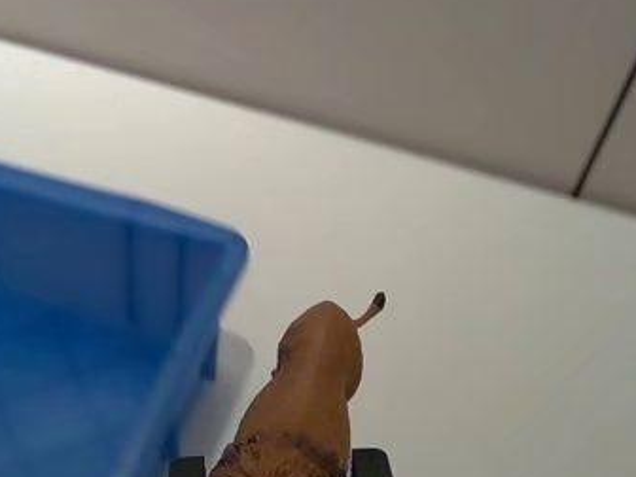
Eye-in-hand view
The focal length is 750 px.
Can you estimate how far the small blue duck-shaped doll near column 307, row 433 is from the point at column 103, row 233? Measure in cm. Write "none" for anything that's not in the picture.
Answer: none
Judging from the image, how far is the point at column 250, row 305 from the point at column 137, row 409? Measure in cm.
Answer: 8.8 cm
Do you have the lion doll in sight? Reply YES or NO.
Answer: YES
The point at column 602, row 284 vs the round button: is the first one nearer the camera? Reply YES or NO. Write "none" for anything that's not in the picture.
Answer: none
